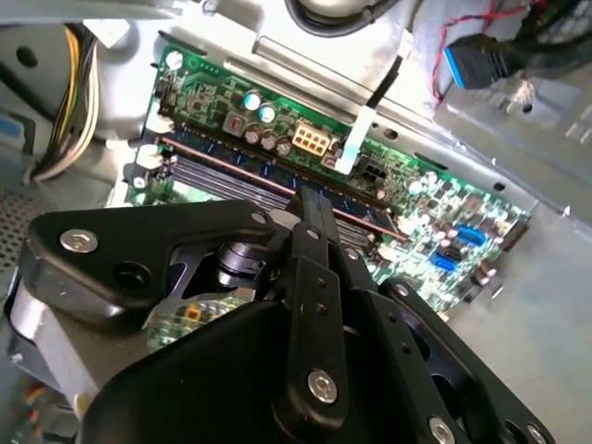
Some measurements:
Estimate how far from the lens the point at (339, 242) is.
Approximately 12.9 centimetres
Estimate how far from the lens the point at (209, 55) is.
Approximately 18.9 centimetres
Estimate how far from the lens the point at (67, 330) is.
Approximately 6.3 centimetres
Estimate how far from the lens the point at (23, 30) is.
Approximately 18.2 centimetres
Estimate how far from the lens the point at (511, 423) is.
Approximately 7.9 centimetres
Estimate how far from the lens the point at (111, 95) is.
Approximately 19.9 centimetres
